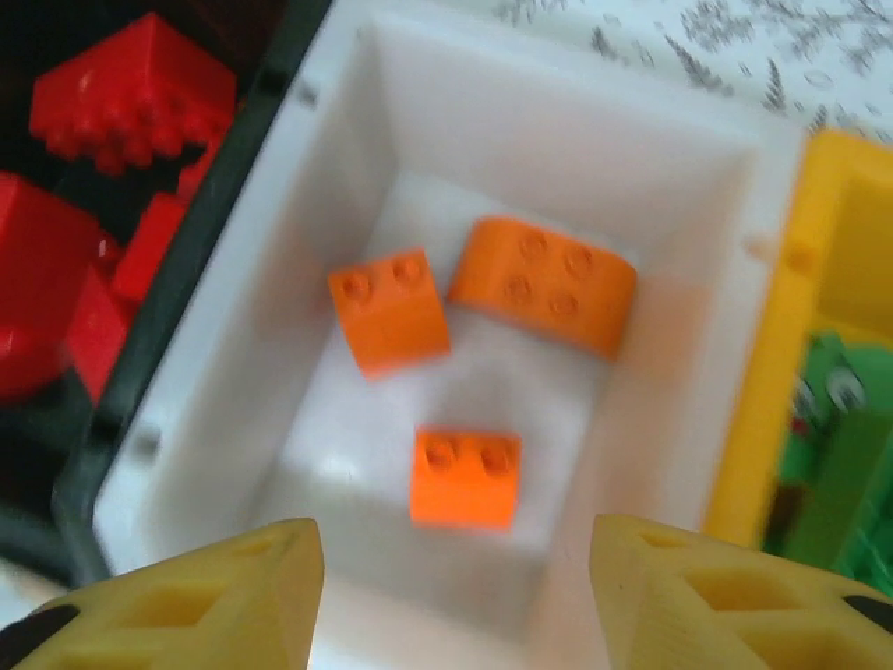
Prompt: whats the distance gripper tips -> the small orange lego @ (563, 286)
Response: 106 millimetres, roughly.

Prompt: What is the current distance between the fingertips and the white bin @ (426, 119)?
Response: 127 millimetres in a straight line.

